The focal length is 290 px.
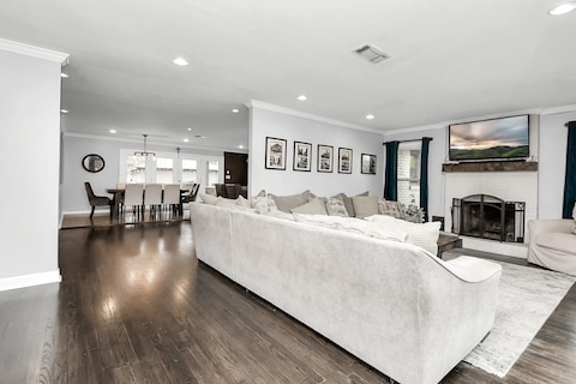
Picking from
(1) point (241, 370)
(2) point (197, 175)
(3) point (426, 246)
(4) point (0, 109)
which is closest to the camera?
(1) point (241, 370)

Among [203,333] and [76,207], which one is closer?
[203,333]

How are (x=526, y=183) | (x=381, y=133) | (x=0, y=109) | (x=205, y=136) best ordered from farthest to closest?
(x=205, y=136) > (x=381, y=133) > (x=526, y=183) > (x=0, y=109)

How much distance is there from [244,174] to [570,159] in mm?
10259

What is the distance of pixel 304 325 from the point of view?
7.58 feet

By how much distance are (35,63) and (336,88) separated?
348cm

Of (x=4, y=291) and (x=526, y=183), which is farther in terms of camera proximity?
(x=526, y=183)

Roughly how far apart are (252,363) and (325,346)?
1.71 feet

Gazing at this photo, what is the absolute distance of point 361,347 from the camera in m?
1.78

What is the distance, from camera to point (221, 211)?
318cm

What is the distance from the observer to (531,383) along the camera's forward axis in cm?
170

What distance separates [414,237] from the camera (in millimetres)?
2089

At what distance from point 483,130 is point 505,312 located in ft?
13.2

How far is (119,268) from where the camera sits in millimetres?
3707

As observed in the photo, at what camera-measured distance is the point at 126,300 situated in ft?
8.96

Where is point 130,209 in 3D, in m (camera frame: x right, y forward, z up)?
(-5.45, 10.05, -0.57)

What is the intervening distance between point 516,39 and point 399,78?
1.27 meters

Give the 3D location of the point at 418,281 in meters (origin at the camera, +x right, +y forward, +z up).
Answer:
(0.63, 1.40, -0.43)

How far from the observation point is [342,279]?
1.82m

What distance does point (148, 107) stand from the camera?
213 inches

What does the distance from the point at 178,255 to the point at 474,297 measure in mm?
3865

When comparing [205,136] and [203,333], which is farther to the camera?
[205,136]

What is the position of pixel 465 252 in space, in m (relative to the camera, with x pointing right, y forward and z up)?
(3.10, 5.04, -1.04)
